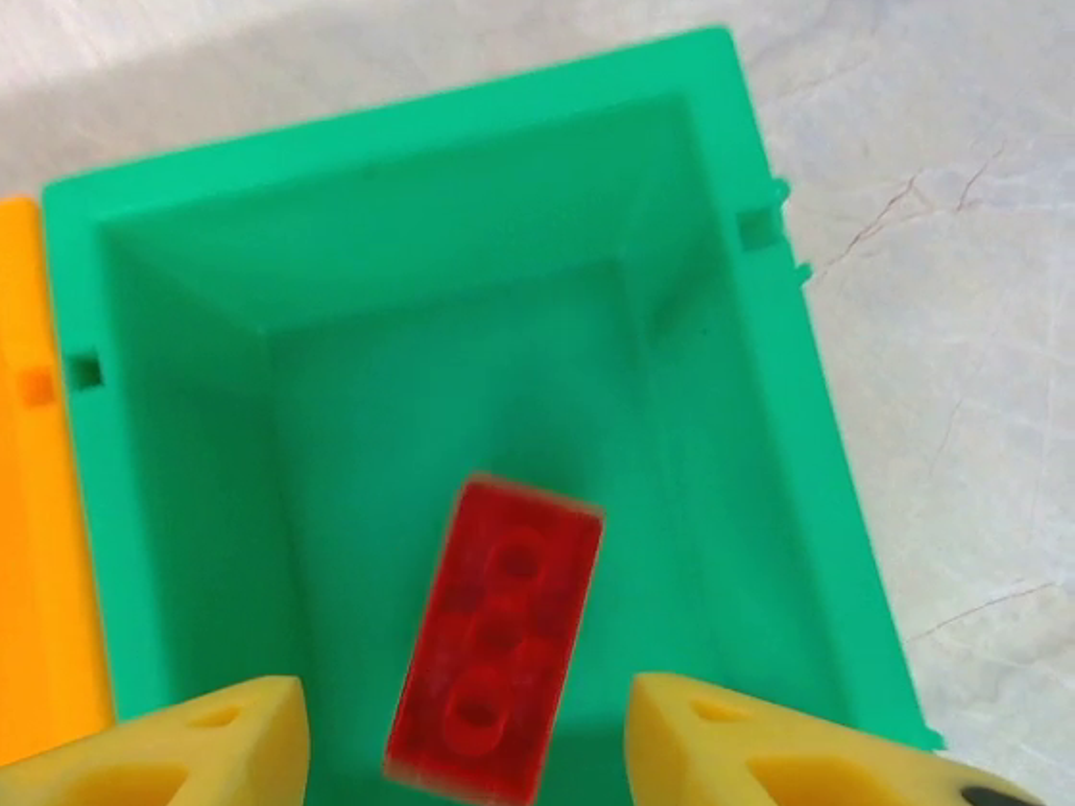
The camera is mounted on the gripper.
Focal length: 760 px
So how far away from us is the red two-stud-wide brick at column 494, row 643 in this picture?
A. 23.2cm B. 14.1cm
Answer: B
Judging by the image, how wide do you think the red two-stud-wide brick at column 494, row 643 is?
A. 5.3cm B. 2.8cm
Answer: B
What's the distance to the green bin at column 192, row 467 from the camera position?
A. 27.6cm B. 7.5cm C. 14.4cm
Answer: C
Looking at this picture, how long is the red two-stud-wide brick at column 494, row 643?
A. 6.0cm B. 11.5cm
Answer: A
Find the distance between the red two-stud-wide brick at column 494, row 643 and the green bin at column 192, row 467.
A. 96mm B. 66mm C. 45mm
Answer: B
